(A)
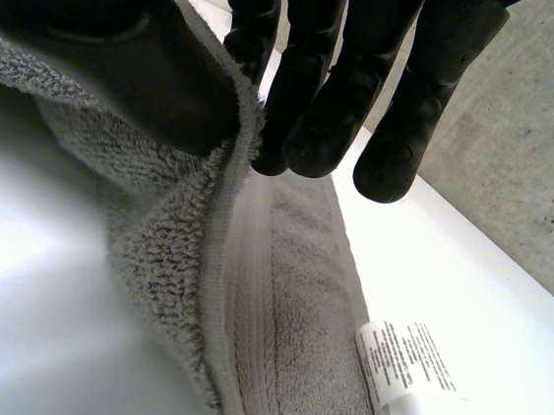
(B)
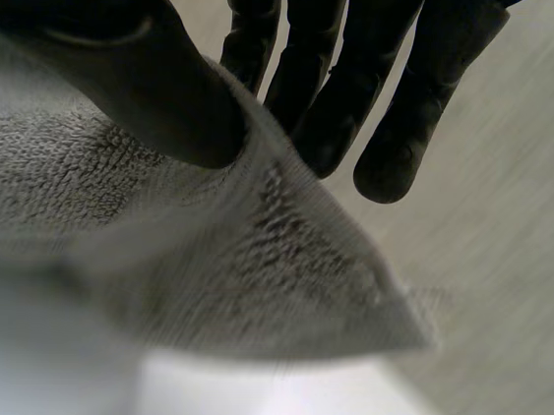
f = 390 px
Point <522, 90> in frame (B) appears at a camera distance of 57.3 cm.
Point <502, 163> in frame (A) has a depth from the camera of 59.9 cm.
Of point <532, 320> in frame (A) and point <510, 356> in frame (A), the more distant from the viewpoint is point <532, 320> in frame (A).
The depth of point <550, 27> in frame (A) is 55.4 cm.
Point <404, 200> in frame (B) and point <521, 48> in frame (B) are 27.5 cm apart.
